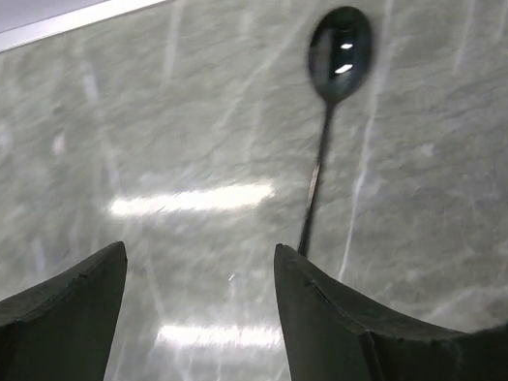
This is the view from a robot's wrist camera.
How far forward of the tool tip is the spoon at pixel (341, 45), along the tool axis?
Answer: 5.4 inches
Relative to the hand, does the spoon at pixel (341, 45) fall on the left or right?
Answer: right
